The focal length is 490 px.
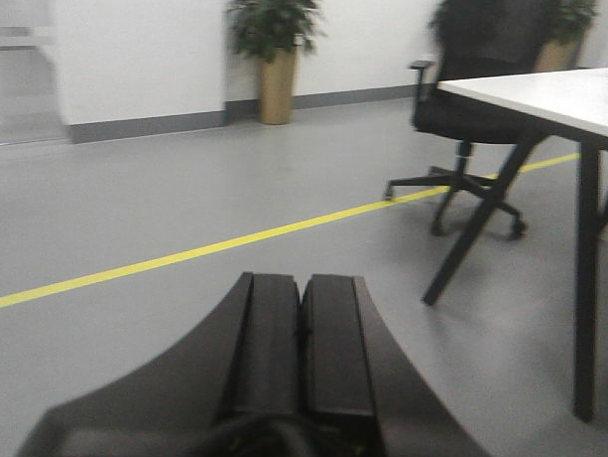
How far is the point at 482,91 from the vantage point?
54.36 inches

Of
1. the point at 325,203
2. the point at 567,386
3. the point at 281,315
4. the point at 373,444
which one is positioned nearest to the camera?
the point at 373,444

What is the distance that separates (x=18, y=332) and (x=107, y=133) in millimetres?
1998

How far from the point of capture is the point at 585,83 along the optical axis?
1.533 meters

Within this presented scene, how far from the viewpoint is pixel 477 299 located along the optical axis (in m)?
1.758

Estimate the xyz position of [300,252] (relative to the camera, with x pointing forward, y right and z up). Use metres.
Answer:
(1.942, -0.016, -0.096)

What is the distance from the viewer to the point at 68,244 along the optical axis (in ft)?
6.296

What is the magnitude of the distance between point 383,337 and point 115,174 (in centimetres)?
278.2

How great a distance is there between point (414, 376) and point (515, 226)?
2271 mm

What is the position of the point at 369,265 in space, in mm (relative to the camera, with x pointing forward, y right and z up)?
(1889, 250, -142)

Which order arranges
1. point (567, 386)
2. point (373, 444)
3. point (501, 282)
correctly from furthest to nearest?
point (501, 282) → point (567, 386) → point (373, 444)

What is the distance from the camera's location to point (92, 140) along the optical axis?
3.138 m

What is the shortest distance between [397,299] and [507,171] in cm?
57.5

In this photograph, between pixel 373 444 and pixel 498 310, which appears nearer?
pixel 373 444

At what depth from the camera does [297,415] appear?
0.080m

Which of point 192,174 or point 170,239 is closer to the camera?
point 170,239

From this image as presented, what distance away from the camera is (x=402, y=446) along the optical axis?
2.69 inches

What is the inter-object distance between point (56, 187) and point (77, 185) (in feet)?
0.337

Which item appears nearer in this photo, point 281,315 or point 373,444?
point 373,444

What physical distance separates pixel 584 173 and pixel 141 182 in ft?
6.767

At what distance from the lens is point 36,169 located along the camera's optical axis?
267.6 centimetres

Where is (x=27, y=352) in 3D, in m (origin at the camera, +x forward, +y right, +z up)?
(1.387, -0.778, -0.346)

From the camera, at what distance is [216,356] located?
0.085 metres
